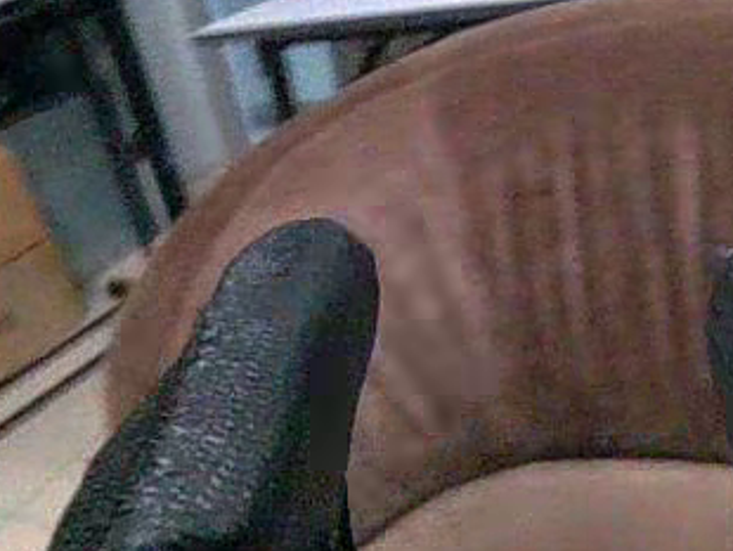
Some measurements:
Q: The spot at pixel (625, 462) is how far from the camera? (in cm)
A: about 79.4 cm
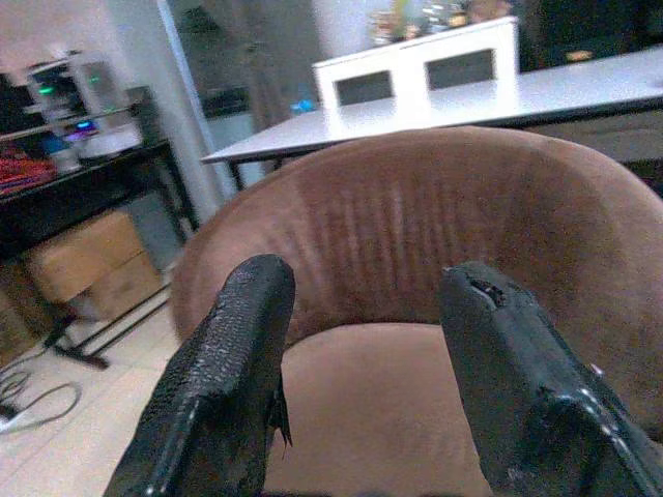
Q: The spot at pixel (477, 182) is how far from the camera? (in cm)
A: about 74.9 cm
